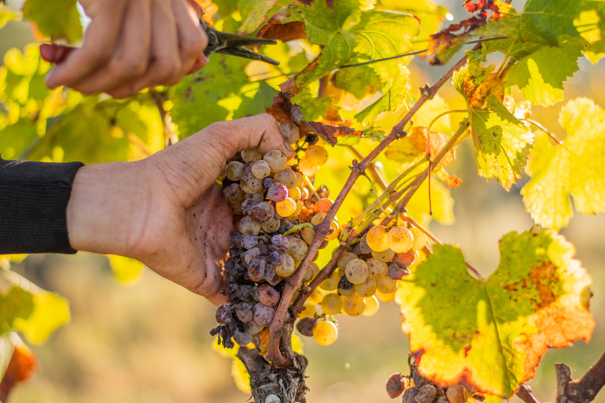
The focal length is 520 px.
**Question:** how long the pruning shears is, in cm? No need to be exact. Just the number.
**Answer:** 17

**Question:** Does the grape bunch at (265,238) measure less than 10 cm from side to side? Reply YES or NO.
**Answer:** YES

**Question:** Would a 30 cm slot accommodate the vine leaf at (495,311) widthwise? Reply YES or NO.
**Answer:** YES

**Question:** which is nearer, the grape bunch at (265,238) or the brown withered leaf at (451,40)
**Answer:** brown withered leaf

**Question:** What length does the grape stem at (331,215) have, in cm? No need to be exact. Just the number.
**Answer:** 25

